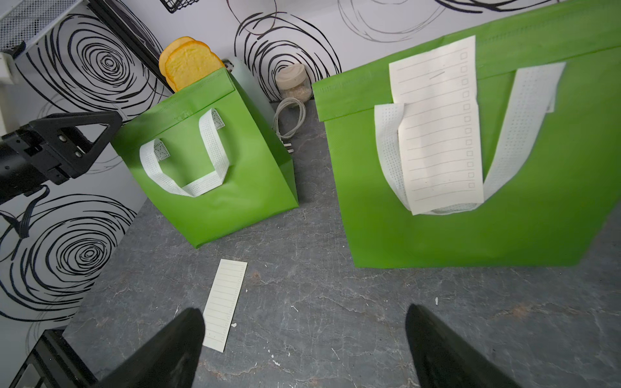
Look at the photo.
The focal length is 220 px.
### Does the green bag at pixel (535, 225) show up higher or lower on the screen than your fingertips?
higher

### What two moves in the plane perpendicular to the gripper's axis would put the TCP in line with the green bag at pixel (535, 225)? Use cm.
right: 22.8 centimeters, then down: 3.5 centimeters

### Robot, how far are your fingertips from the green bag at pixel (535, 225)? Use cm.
25.9 centimeters

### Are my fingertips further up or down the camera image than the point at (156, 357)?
up

